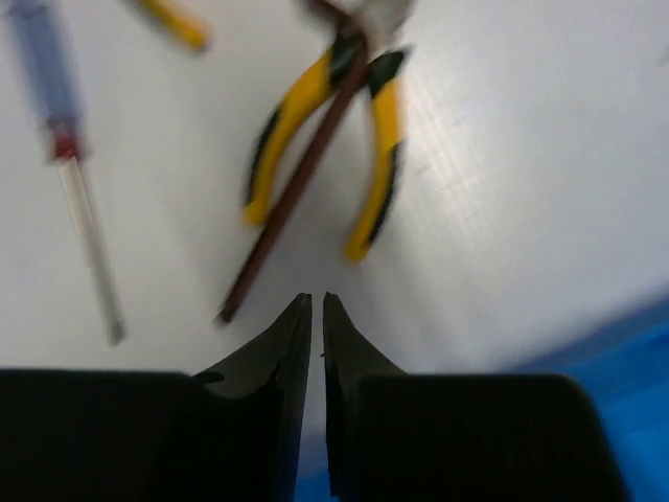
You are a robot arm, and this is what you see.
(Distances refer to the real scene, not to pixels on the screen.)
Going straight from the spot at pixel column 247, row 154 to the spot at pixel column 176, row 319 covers 0.097 metres.
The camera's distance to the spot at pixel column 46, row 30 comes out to 0.187 metres.
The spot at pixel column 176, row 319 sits 0.220 metres from the camera.
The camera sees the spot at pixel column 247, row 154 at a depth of 0.195 metres.
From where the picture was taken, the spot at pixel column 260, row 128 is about 0.192 metres away.
